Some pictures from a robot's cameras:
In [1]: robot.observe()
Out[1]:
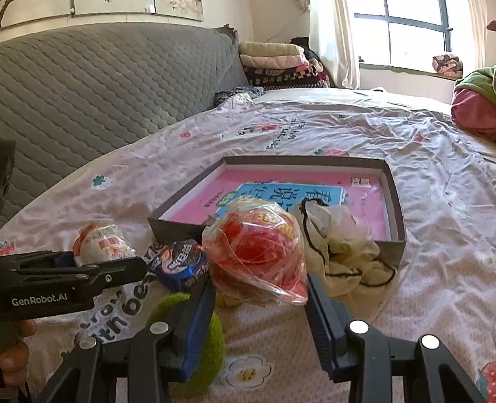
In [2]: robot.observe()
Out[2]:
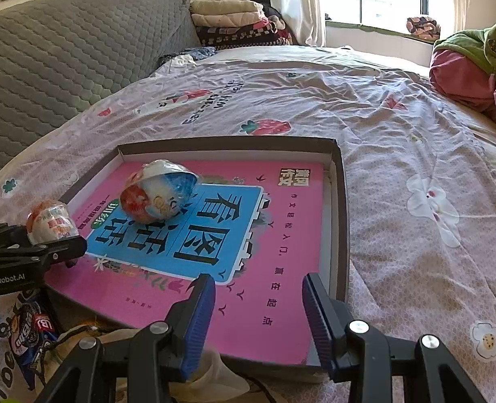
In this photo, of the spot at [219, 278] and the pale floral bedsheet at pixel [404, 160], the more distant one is the pale floral bedsheet at pixel [404, 160].
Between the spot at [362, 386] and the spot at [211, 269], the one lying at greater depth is the spot at [211, 269].
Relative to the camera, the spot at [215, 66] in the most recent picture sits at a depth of 78 cm.
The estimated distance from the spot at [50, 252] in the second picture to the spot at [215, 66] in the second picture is 81 cm.
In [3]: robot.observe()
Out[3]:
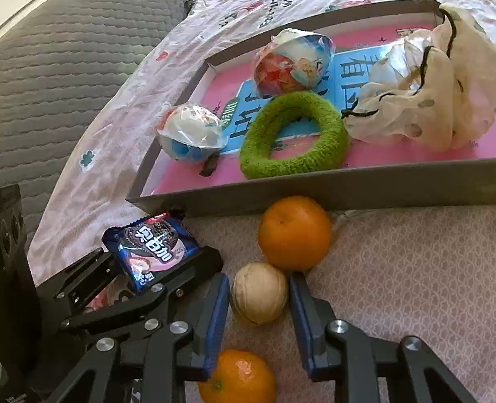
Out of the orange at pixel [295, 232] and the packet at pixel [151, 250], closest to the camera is the orange.
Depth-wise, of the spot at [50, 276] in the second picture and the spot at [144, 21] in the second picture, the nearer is the spot at [50, 276] in the second picture.
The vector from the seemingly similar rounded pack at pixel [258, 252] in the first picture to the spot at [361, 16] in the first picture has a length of 374 cm.
